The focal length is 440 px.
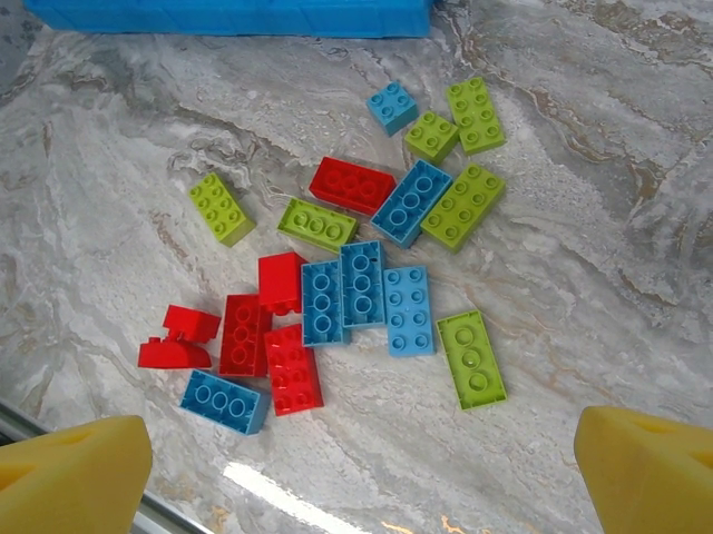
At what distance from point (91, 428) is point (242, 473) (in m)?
0.282

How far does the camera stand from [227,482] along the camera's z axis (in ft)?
1.092

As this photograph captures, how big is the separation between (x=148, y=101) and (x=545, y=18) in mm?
403

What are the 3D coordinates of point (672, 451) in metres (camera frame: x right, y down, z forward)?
(0.050, 0.030, 0.069)

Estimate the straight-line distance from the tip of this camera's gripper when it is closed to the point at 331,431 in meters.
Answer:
0.245

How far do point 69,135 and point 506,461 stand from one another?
54.9 centimetres

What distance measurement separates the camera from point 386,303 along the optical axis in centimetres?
31.7

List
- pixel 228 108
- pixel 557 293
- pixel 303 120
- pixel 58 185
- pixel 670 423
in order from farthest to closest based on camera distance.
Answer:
pixel 58 185 → pixel 228 108 → pixel 303 120 → pixel 557 293 → pixel 670 423

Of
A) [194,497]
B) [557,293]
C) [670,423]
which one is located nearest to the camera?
[670,423]

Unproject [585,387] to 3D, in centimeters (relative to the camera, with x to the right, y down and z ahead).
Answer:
(15.0, 7.9, 28.5)

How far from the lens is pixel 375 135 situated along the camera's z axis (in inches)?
15.01

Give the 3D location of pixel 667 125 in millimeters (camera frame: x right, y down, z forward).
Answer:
(228, -105, 317)

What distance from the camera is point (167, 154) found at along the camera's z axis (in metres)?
0.442

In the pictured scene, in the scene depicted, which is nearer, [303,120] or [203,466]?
[203,466]

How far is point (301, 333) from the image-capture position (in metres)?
0.325

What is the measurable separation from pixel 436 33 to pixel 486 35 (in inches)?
1.77

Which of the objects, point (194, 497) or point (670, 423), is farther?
point (194, 497)

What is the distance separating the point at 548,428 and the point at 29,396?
452mm

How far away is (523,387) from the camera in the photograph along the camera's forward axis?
0.295 meters

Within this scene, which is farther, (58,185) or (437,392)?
(58,185)

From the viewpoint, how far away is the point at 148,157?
448 millimetres

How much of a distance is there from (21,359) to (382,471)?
36.8cm

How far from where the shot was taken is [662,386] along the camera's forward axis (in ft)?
0.898

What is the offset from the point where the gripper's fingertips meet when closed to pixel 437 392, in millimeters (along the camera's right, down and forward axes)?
(55, 54, 216)

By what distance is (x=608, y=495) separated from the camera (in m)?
0.083

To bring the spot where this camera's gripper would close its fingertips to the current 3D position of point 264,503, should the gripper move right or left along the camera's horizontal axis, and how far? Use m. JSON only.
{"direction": "left", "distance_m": 0.070}

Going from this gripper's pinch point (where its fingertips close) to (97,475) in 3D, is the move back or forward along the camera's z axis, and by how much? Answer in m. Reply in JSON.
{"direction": "back", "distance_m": 0.017}
